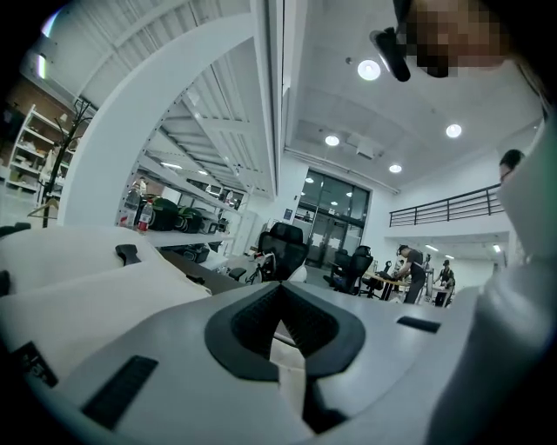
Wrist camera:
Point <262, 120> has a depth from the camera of 1.51 meters.
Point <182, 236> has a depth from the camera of 1.00 meters.
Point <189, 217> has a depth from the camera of 1.13 meters.
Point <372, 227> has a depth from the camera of 5.45 meters.
